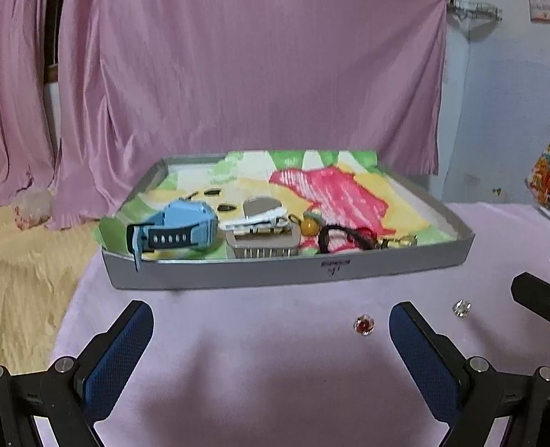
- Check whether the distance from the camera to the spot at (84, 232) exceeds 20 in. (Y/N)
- Y.
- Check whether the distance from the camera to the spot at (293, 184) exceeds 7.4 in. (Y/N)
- Y.
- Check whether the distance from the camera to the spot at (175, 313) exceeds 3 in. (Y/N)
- Y.
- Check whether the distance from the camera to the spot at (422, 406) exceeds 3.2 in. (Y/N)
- Y.
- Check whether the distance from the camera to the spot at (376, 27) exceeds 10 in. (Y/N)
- Y.
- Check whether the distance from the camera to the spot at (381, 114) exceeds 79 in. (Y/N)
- N.
